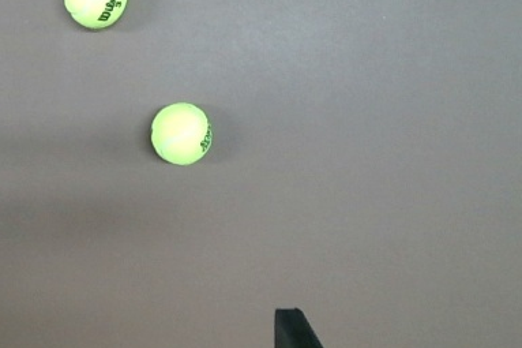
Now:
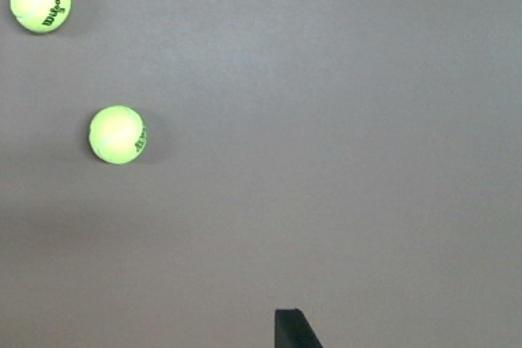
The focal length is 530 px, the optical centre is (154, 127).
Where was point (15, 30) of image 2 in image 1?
[70, 27]
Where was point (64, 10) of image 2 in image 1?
[121, 3]
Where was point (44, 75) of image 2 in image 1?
[101, 73]
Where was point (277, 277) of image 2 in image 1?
[357, 283]
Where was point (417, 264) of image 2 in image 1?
[519, 268]
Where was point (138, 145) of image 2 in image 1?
[204, 144]
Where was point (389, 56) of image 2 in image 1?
[481, 36]
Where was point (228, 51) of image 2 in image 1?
[298, 39]
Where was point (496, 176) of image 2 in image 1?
out of view
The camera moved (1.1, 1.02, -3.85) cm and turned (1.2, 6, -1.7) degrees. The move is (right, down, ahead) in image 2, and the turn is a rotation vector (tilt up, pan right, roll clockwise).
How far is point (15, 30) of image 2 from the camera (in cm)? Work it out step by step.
Same point in image 1: (70, 27)
Lens distortion: small
Corrected for the turn = (70, 27) rotated by (-1.2, -6, 1.7) degrees = (15, 33)
Disparity in y = 33 - 30 = 3 px, too small to triangulate
Estimated depth ~ 63.8 cm
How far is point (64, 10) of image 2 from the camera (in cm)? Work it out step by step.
Same point in image 1: (121, 3)
Lens distortion: small
Corrected for the turn = (121, 3) rotated by (-1.2, -6, 1.7) degrees = (69, 12)
Disparity in x = 69 - 64 = 5 px, too small to triangulate
Estimated depth ~ 59.6 cm
